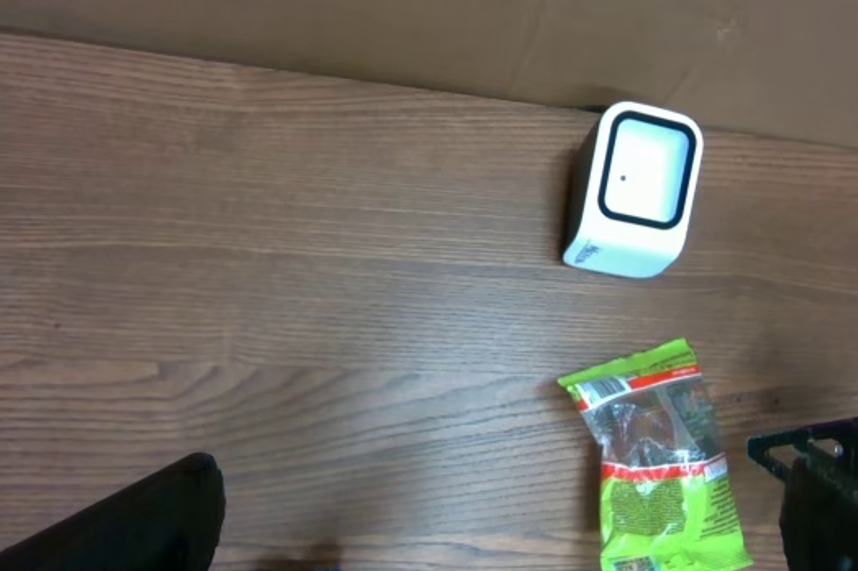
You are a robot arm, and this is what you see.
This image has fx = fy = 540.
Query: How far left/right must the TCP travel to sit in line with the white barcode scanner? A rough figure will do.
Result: The lateral move that lines the hand up with the white barcode scanner is 11 cm right.
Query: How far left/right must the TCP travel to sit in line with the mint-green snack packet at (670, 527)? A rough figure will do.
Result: The lateral move that lines the hand up with the mint-green snack packet is 13 cm right.
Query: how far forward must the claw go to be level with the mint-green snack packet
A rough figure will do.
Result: The fingertips would come level with the mint-green snack packet after a forward move of 20 cm.
